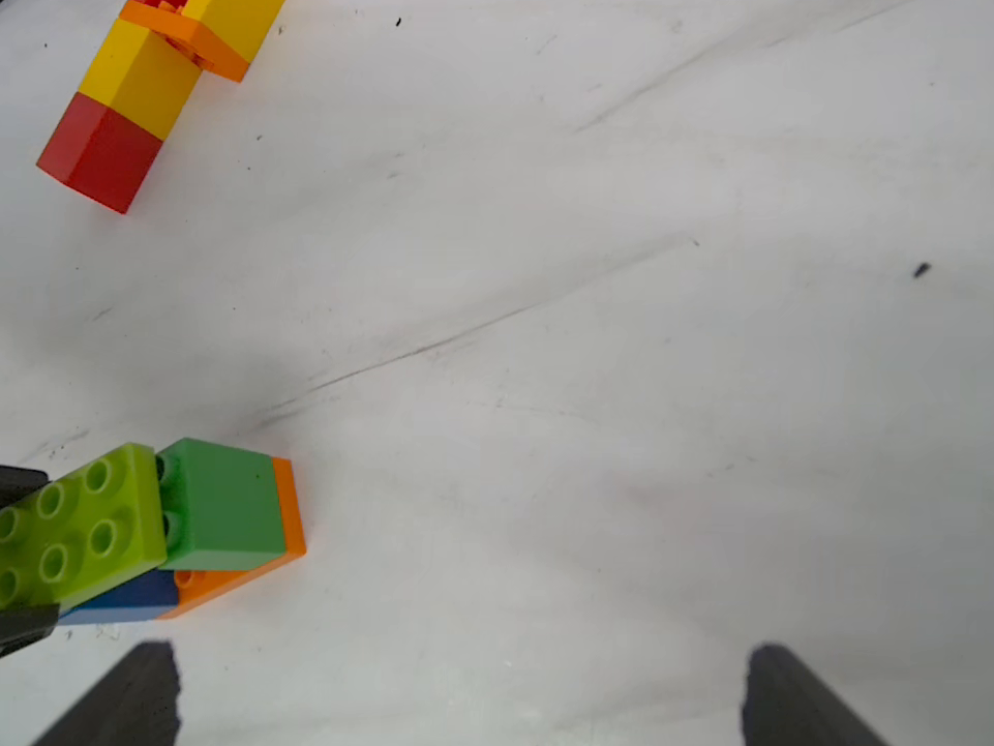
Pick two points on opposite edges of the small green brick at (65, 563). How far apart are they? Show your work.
Actual size: about 3.1 cm
Edges: (32, 495), (83, 601)
Apparent size = sqrt((83 - 32)^2 + (601 - 495)^2) = 118 px
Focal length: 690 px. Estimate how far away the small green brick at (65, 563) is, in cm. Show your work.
Depth = focal length * actual size / apparent size = 690 * 3.1 / 118 = 18.1 cm
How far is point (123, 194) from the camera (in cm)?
33.3
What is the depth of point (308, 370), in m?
0.255
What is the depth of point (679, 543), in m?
0.179
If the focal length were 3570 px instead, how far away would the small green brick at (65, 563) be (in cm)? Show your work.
Depth = focal length * actual size / apparent size = 3570 * 3.1 / 118 = 93.8 cm
